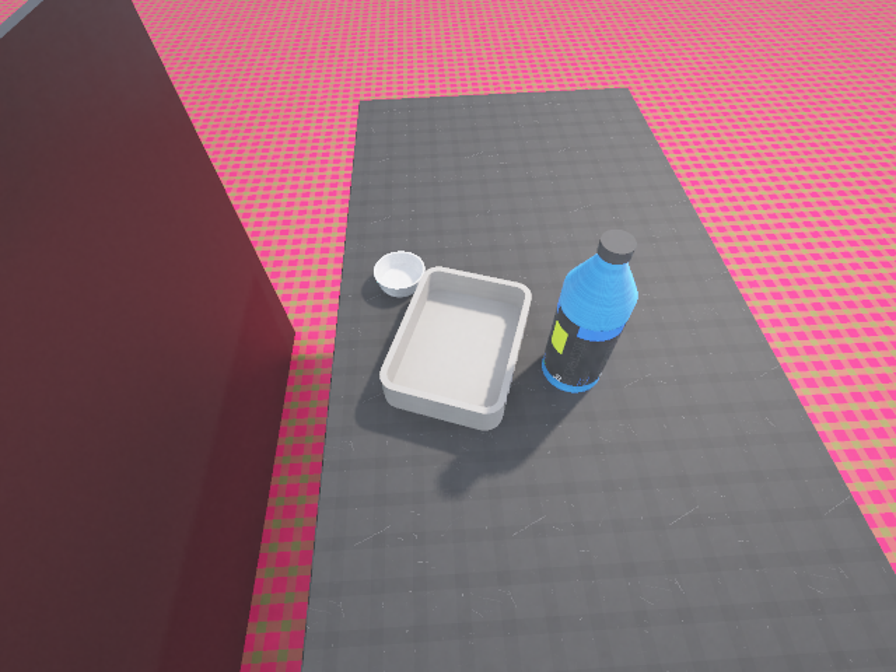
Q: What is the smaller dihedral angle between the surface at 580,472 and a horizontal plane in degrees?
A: about 0°
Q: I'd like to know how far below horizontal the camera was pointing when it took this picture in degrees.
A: about 55°
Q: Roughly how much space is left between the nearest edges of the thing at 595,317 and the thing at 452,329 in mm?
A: about 30 mm
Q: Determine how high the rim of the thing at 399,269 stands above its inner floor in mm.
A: about 22 mm
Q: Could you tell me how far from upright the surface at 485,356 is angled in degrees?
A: about 90°
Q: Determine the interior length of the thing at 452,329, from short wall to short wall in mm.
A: about 173 mm
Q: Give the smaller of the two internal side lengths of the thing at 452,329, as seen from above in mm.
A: about 126 mm
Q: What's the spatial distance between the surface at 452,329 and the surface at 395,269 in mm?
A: about 136 mm
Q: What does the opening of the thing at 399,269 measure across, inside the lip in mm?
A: about 64 mm
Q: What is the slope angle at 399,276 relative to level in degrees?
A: about 0°
